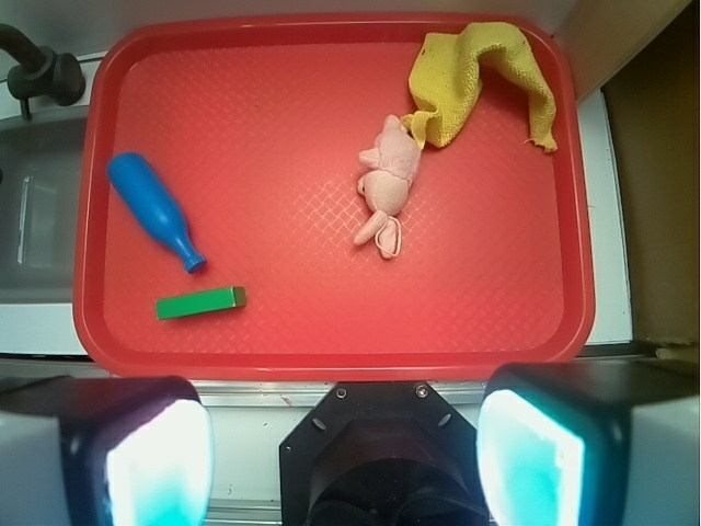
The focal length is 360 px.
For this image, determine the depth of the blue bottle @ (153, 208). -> about 28.9 cm
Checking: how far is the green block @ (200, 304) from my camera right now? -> about 28.2 cm
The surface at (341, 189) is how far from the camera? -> about 31.0 cm
